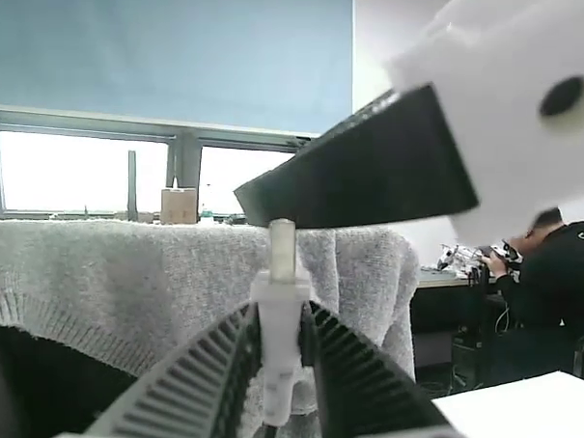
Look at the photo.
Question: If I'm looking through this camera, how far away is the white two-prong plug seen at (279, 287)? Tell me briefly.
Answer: Approximately 0.12 metres.

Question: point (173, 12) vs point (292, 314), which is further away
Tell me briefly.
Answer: I'd go with point (173, 12).

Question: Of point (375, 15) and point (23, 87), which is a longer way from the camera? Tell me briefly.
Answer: I'd go with point (375, 15).

